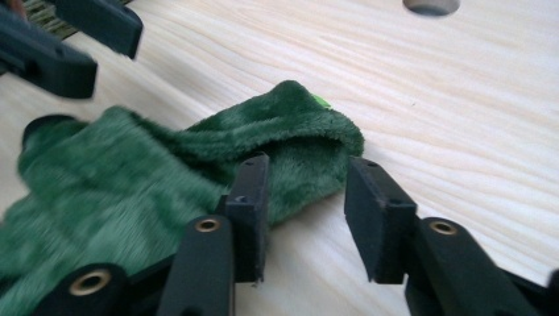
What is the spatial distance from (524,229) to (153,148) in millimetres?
204

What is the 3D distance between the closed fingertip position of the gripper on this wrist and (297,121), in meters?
0.045

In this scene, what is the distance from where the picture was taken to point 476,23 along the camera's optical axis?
247mm

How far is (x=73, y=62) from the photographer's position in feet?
0.372

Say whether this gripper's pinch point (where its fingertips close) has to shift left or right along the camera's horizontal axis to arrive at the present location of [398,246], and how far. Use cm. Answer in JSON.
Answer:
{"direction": "right", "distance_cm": 2.1}

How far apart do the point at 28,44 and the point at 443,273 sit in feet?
0.497

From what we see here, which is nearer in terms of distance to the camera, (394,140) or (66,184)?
(66,184)

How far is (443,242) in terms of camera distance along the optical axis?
0.201 feet

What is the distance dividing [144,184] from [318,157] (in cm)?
9.3

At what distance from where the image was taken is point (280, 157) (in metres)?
0.159

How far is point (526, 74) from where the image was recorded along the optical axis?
210mm

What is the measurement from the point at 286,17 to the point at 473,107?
0.183 meters

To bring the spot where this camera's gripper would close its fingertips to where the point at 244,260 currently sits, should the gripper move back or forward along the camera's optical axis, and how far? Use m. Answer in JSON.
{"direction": "back", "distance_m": 0.040}

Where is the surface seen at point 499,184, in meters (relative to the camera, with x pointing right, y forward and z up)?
(0.130, 0.168, -0.016)

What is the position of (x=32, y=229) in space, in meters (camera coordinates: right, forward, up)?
(-0.126, 0.145, -0.037)

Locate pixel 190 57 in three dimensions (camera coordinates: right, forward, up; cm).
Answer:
(-8.1, 26.3, 9.3)

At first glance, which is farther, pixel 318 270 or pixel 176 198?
pixel 318 270

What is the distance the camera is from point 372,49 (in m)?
0.243

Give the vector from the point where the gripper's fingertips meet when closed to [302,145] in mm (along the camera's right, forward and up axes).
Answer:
(4, 49, 13)

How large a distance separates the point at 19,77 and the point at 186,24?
0.204 meters

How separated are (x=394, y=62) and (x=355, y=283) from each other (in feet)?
0.571

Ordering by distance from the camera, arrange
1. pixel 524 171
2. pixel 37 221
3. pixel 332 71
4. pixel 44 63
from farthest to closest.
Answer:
pixel 332 71, pixel 524 171, pixel 37 221, pixel 44 63

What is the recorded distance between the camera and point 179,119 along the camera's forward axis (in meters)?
0.223

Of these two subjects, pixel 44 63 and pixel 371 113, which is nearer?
pixel 44 63

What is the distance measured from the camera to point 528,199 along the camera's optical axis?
162 millimetres

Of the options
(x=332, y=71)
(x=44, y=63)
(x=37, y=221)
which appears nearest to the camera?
(x=44, y=63)

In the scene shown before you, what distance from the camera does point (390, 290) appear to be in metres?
0.145
